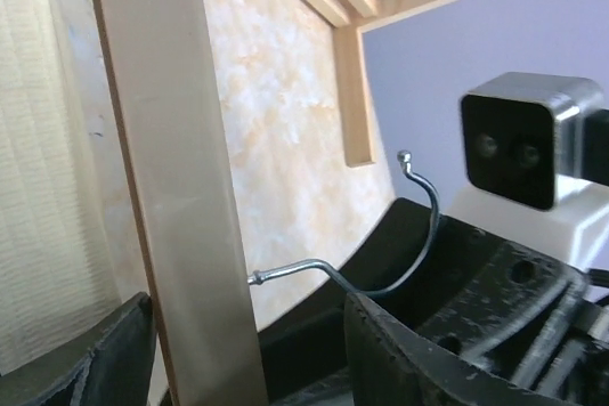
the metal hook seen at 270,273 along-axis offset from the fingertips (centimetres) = 9.6
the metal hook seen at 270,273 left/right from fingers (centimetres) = right by 1.2
